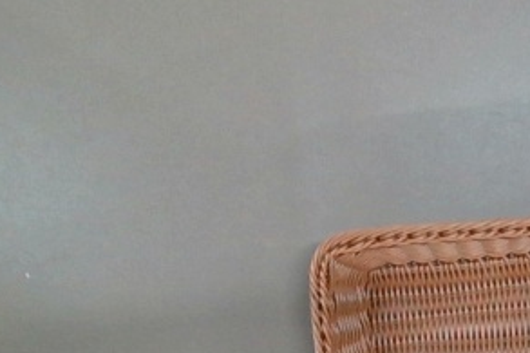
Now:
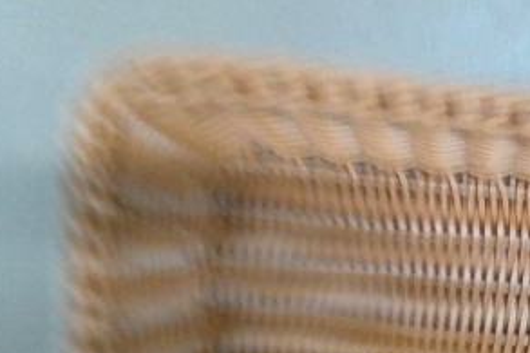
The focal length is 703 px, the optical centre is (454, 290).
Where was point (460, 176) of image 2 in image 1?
[484, 258]
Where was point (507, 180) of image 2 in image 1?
[508, 255]
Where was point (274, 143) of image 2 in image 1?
[392, 259]
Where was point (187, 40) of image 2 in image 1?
[342, 217]
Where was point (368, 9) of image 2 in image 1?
[425, 186]
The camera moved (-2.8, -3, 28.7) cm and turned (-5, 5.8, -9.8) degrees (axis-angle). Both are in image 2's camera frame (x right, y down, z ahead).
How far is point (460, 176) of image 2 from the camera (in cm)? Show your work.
Same point in image 1: (484, 258)
Lens distortion: small
Without the rotation = (484, 258) rotated by (5, -5.8, 9.8) degrees = (423, 196)
Shift in x = 423 − 460 = -37 px
Pixels from centre = 423 − 454 = -31 px
Depth = (focal length × move right − pixels from centre × move ahead) ÷ shift = (703 × (-2.8) − (-31) × 28.7) ÷ (-37) = (-1968.4 − (-889.7)) ÷ (-37) = -1078.7 ÷ (-37) = 29.2 cm
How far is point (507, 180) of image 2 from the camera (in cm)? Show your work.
Same point in image 1: (508, 255)
Lens distortion: small
Without the rotation = (508, 255) rotated by (5, -5.8, 9.8) degrees = (448, 197)
Shift in x = 448 − 507 = -59 px
Pixels from centre = 448 − 454 = -6 px
Depth = (focal length × move right − pixels from centre × move ahead) ÷ shift = (703 × (-2.8) − (-6) × 28.7) ÷ (-59) = (-1968.4 − (-172.2)) ÷ (-59) = -1796.2 ÷ (-59) = 30.4 cm
